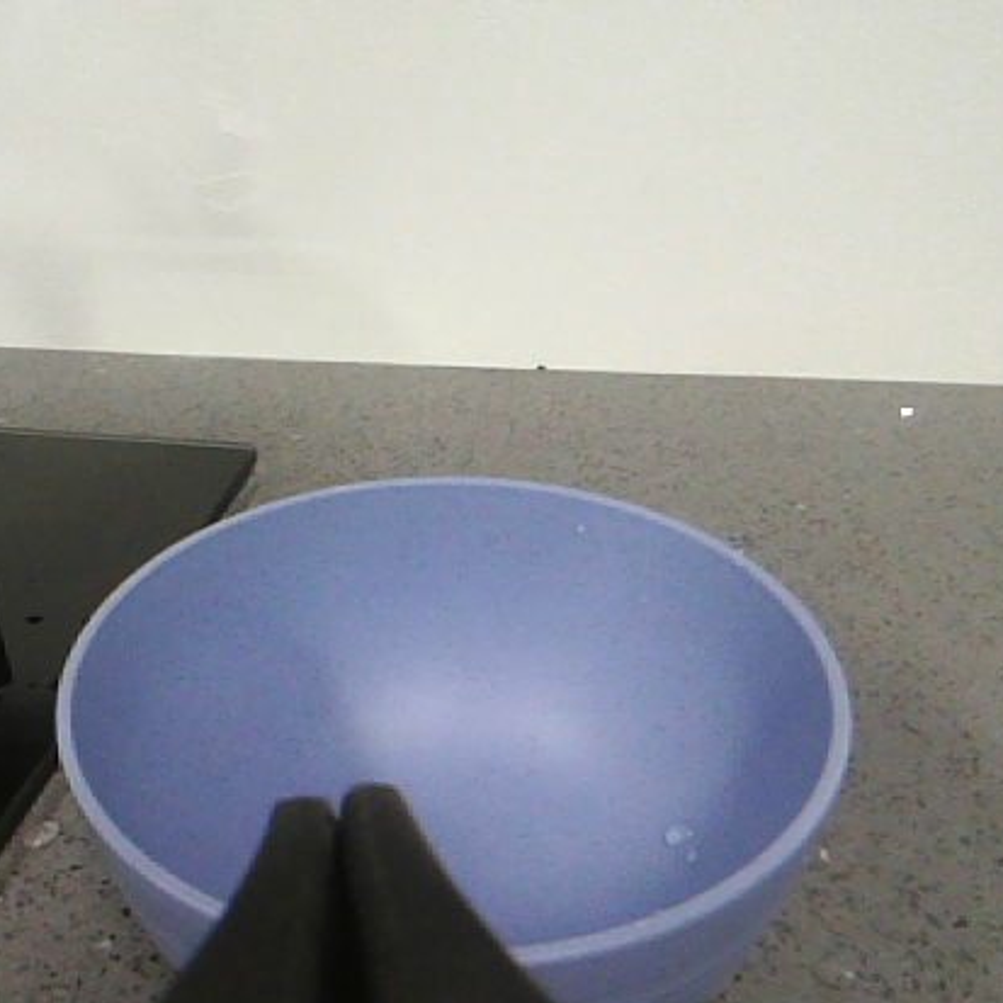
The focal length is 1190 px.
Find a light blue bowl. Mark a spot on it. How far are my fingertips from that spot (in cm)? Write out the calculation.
Where the fingertips would meet: at (351, 880), depth ~ 11.7 cm
Light blue bowl: at (603, 705), depth ~ 28.4 cm
Ahead = object depth - fingertip depth = 28.4 - 11.7 = 16.7 cm
Right of the fingertips ~ 6.1 cm
Down from the fingertips ~ 0.3 cm
Straight-line distance = sqrt(ahead**2 + right**2 + down**2) = sqrt(16.7**2 + 6.1**2 + 0.3**2) = 17.8 cm
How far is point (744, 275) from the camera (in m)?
0.513
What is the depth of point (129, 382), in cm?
54.8
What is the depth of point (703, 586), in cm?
26.0
